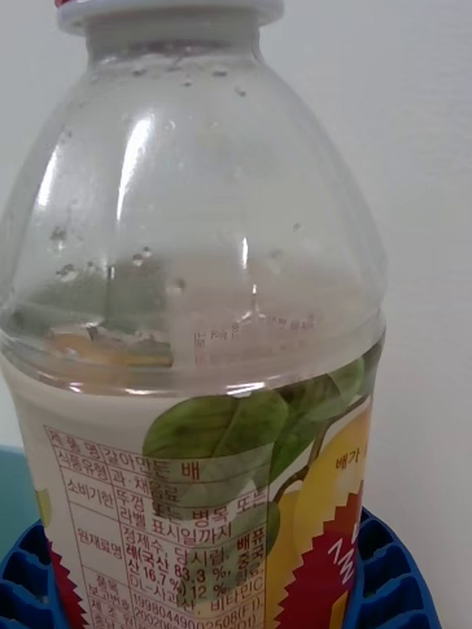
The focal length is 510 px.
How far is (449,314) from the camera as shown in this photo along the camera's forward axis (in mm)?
243

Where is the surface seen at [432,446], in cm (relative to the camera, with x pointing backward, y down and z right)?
(-26.1, 6.8, 10.0)

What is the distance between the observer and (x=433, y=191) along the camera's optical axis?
23.4 cm

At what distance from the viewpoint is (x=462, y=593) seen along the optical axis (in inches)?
10.81

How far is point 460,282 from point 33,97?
0.273 metres

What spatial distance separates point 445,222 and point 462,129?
38mm

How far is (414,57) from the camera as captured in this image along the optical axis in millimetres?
227

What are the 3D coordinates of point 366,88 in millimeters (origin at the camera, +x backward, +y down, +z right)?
(-237, -100, 58)

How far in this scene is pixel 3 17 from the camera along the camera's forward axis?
0.318 meters

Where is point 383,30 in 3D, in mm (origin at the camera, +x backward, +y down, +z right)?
(-229, -121, 62)

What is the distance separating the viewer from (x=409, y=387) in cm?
25.9

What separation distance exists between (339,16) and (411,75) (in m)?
0.042

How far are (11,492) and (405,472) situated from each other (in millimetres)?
231

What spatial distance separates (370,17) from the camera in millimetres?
230

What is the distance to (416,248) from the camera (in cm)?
24.3

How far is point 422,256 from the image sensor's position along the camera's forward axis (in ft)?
0.796
